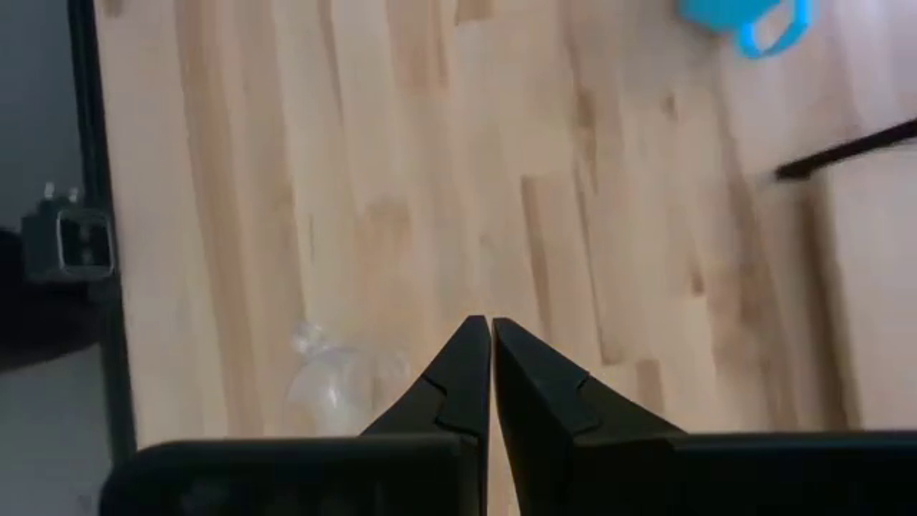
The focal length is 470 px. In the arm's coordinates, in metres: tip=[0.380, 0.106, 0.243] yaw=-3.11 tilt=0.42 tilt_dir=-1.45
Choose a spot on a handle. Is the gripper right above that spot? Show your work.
Handle: at (771, 50)
Spot straight below the gripper: (481, 300)
Error right in the picture: about 0.226 m
Error up in the picture: about 0.195 m
Picture right, in the arm's axes = (cos(yaw), sin(yaw)) = (cos(-3.11), sin(-3.11)) = (-1.000, -0.032)
Picture up, in the arm's axes = (-sin(yaw), cos(yaw)) = (0.032, -1.000)
Move = error right * picture right + error up * picture up = 0.226 * (-1.000, -0.032) + 0.195 * (0.032, -1.000) = (-0.220, -0.202) m
New position = tip + move = (0.380, 0.106) + (-0.220, -0.202) = (0.160, -0.096) m
Distance to move = sqrt((-0.220)^2 + (-0.202)^2) = 0.299 m
Lined up (within 0.02 m)? 0.299 >= 0.02, so no
